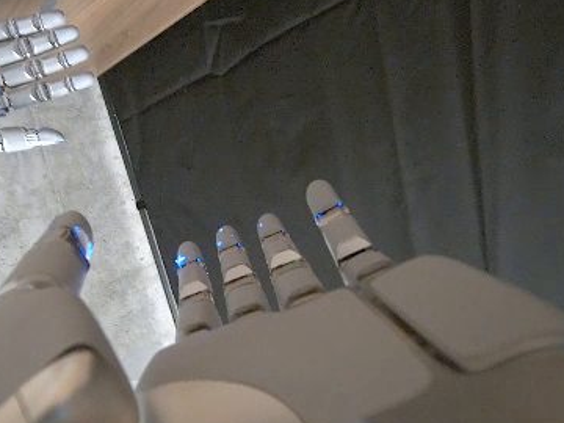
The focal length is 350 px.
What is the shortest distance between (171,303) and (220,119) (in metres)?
0.564

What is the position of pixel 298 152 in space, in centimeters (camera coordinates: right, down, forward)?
(2.1, -9.2, 63.4)

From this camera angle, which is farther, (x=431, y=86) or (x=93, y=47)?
(x=93, y=47)

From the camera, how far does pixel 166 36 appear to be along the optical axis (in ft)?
2.432

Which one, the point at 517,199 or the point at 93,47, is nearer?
the point at 517,199

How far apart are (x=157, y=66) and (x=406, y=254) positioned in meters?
0.629

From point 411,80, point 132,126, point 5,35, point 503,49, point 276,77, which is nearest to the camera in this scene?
point 5,35

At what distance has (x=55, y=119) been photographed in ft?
2.623

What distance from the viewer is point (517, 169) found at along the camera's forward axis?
480 millimetres

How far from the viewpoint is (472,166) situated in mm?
506

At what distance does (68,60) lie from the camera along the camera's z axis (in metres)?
0.352

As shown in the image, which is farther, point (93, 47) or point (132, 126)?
point (132, 126)

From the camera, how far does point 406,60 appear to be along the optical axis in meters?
0.517

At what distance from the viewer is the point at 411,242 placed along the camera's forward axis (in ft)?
1.857

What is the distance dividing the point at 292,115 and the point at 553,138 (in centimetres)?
32.4

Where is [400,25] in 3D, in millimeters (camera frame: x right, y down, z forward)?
(142, -218, 512)

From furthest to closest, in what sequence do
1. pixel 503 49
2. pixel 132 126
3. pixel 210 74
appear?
pixel 132 126
pixel 210 74
pixel 503 49

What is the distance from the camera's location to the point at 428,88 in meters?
0.511

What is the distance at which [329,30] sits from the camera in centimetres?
56.1

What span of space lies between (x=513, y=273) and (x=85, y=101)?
3.100ft

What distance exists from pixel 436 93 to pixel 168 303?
84.0 centimetres

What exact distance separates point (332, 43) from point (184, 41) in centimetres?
33.1

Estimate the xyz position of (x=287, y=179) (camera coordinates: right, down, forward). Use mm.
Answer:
(3, -53, 657)
